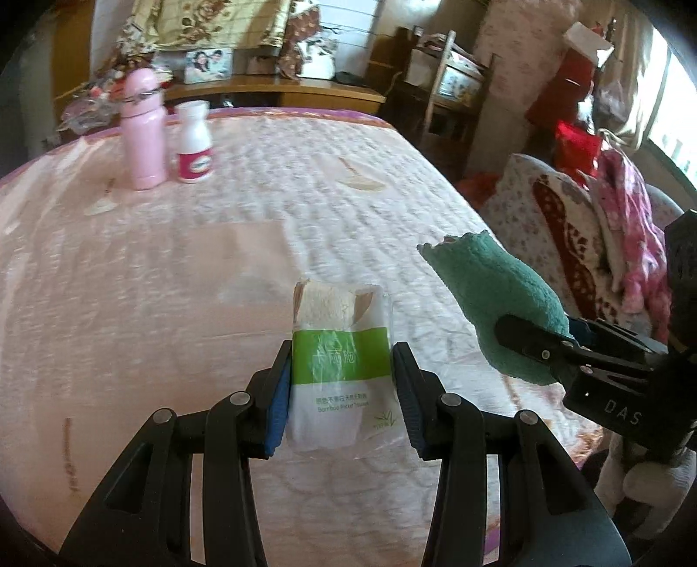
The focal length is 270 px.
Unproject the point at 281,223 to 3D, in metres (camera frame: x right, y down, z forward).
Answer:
(-0.069, -0.066, 0.278)

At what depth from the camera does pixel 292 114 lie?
21.06 inches

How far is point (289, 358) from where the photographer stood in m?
0.103

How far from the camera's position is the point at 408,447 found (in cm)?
16.0

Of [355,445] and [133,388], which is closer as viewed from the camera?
[355,445]

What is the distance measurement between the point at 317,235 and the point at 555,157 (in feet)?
3.764

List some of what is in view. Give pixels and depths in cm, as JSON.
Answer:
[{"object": "bed", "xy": [218, 244], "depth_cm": 24.1}]

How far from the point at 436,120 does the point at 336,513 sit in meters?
1.582

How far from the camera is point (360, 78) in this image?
1279mm

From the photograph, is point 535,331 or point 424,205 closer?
point 535,331

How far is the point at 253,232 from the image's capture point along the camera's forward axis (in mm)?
261

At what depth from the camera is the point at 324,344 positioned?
10.9cm

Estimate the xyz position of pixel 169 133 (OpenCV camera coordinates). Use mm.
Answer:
(-362, -311, 399)

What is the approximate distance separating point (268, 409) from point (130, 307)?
19.5 cm

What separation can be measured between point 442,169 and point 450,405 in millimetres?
1559

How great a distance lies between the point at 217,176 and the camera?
31.8cm

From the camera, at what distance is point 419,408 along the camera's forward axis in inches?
2.90

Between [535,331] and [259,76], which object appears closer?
[535,331]
